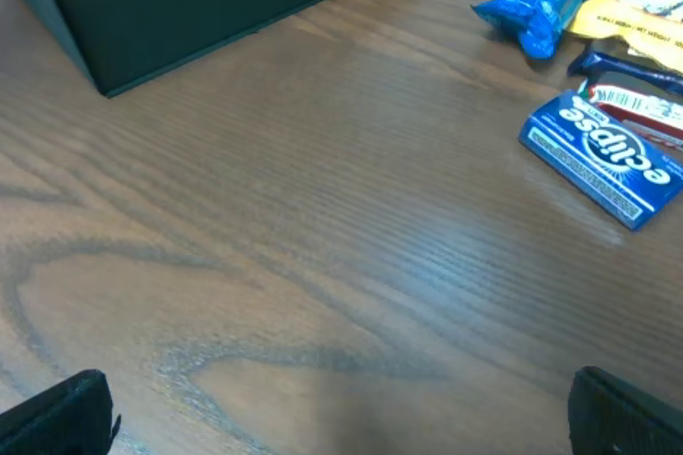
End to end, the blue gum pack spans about 76 mm.
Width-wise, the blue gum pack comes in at 38 mm.
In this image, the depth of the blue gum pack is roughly 232 mm.
